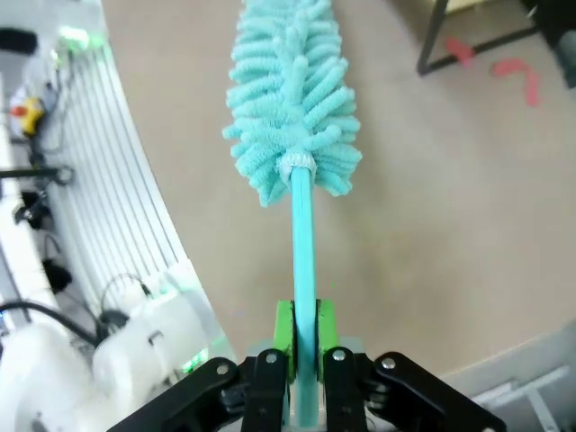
- Can you tell how far the point at (502, 244) is from the camera? In mm, please.
- Depth: 326 millimetres.
- What's the z-distance of the duster handle @ (301, 225) from the camera? In mm, please.
- 144 millimetres.
- Estimate the distance from the camera to the point at (22, 268). In mm, please.
- Approximately 729 millimetres.
- Tell me whether the point at (112, 386) is closer to the camera than the point at (180, 144). (yes/no)
- Yes.
